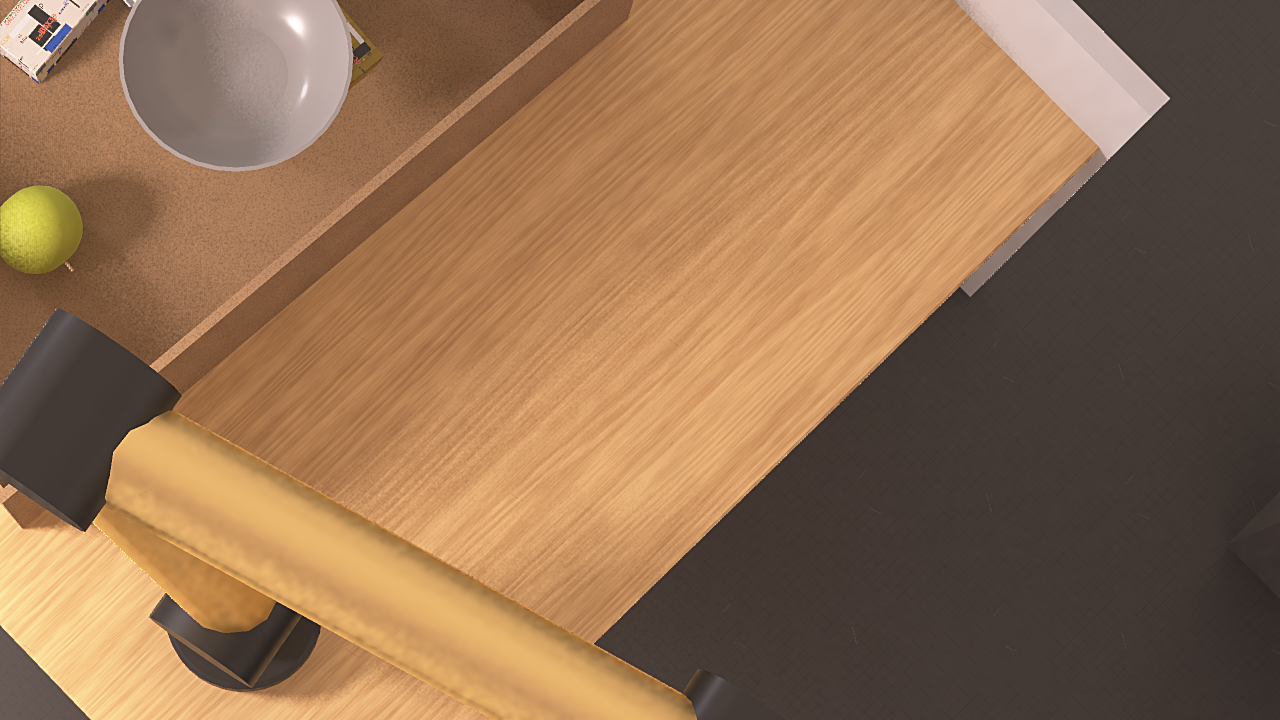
What's the z-distance of the bowl at pixel [235, 76] from the camera? Tell me briefly.
Answer:
About 2.69 meters from the camera.
Between the bowl at pixel [235, 76] and point [569, 711], how far is it? Tell me briefly.
Answer:
Somewhere around 0.72 meters.
is point [889, 597] behind point [569, 711] depth-wise
Answer:
yep
How far does point [158, 6] lie from the point of view of this shot? Answer in a sentence.
Answer:
That's 2.67 meters.
Estimate depth: point [16, 230]. Tell me briefly.
Answer:
Around 2.71 meters.
